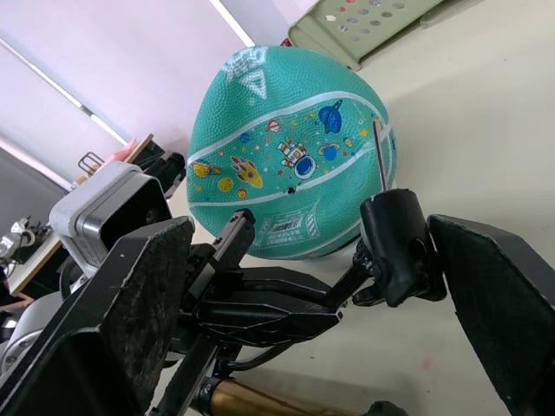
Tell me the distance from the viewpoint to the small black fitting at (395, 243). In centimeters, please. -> ~8.9 cm.
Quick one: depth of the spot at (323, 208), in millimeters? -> ~235 mm.
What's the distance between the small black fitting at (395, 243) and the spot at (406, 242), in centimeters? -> ~0.3 cm.
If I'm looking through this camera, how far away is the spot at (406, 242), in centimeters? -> ~8.9 cm.
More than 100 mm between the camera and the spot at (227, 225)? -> Yes.
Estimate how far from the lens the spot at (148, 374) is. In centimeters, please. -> ~6.9 cm.
